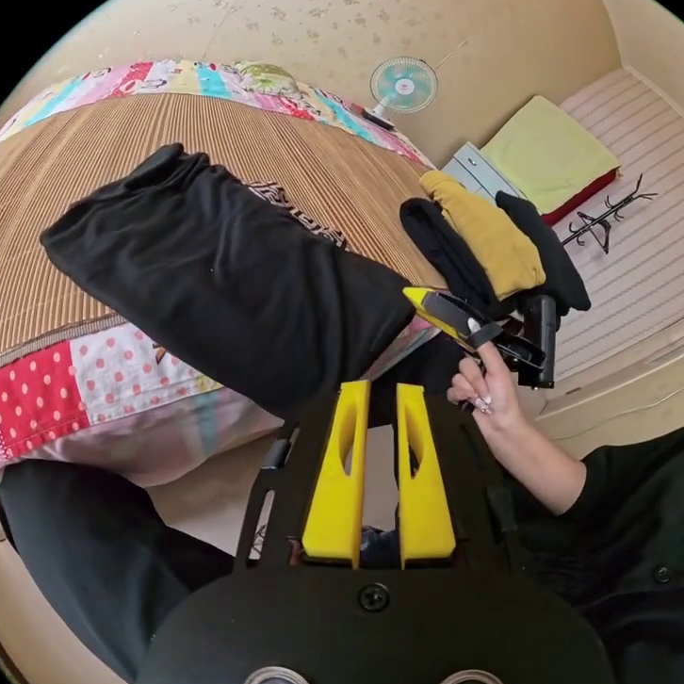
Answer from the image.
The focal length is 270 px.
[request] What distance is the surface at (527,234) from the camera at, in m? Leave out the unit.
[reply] 0.614
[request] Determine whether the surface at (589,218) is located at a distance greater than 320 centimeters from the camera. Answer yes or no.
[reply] No.
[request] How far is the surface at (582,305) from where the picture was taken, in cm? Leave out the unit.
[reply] 54.8
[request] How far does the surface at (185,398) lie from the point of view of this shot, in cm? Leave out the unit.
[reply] 28.0
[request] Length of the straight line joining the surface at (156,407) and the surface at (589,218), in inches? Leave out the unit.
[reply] 111.0
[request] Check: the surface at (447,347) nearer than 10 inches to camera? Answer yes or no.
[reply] No.
